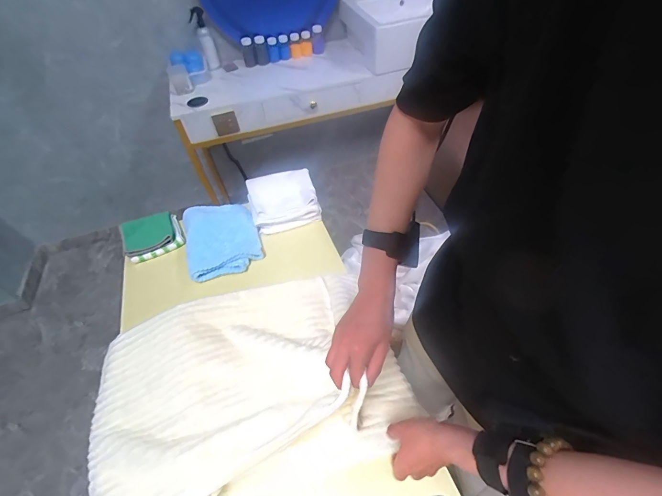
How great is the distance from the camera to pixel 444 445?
36.2cm

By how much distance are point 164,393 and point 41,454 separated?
4.072ft

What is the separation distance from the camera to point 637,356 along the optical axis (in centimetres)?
23.4

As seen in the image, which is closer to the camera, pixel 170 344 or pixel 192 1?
pixel 170 344

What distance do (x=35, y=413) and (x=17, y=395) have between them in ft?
0.453

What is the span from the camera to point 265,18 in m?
1.320

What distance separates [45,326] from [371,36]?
200.8 cm

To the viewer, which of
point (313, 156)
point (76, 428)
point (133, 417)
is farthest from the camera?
point (313, 156)

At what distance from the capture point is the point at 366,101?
1336mm

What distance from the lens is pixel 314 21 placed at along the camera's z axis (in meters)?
1.378

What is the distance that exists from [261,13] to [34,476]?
1.940 meters

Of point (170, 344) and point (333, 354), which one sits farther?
point (170, 344)

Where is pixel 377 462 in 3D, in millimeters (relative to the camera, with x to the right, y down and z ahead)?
(74, 340, 514)

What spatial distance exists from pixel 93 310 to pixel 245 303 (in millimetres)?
1452

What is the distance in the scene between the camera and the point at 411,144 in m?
0.406

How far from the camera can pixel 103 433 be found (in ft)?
1.766

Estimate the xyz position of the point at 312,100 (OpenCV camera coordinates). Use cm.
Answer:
(-7.4, -58.3, 127.9)

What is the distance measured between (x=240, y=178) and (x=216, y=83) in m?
0.680

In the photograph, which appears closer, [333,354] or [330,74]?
[333,354]

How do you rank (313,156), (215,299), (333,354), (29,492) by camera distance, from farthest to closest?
1. (313,156)
2. (29,492)
3. (215,299)
4. (333,354)

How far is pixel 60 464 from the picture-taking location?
1.206 meters

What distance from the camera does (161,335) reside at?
614 millimetres

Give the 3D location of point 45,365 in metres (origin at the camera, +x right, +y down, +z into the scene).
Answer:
(-1.315, 0.542, 1.494)
